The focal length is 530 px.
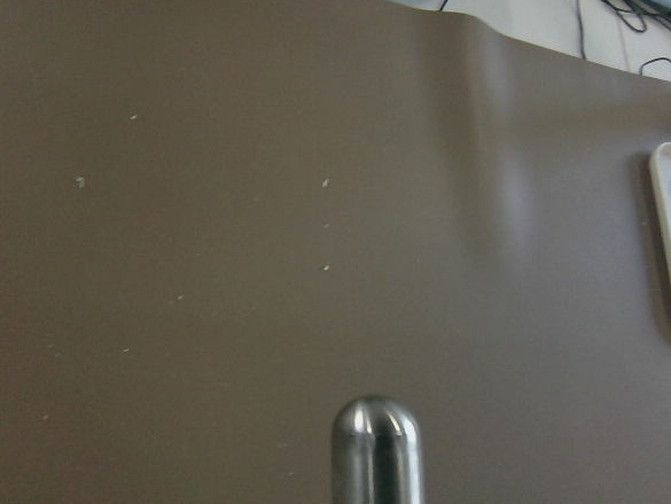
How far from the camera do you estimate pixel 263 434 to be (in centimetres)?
36.0

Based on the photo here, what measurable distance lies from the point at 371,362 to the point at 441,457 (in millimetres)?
89

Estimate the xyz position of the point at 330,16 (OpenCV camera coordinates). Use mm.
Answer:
(-4, -214, 488)

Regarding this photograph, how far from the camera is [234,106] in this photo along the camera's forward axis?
0.42m

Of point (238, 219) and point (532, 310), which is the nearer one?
point (238, 219)

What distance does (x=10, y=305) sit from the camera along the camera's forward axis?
0.33 m

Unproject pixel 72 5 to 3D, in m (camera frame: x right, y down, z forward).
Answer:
(-0.196, -0.184, 0.400)

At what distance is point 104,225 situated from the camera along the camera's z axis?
0.36 meters

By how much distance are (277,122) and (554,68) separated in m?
0.34

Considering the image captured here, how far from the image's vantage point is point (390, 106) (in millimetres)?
482

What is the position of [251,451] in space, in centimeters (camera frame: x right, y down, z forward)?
(-5.6, 13.3, 35.4)

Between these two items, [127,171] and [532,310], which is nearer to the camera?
[127,171]

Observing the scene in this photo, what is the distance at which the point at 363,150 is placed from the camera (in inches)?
17.98

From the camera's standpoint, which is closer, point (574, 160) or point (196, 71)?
point (196, 71)

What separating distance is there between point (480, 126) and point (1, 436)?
454mm

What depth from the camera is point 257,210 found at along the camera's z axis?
1.333ft

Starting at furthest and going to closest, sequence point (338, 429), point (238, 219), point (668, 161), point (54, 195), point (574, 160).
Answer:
point (668, 161), point (574, 160), point (238, 219), point (54, 195), point (338, 429)

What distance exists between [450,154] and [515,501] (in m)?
0.30

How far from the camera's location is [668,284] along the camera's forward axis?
0.55m

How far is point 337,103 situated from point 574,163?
260mm

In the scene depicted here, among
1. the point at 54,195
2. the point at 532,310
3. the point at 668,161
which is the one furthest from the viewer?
the point at 668,161

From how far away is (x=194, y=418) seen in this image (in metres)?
0.35

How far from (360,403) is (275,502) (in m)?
0.25
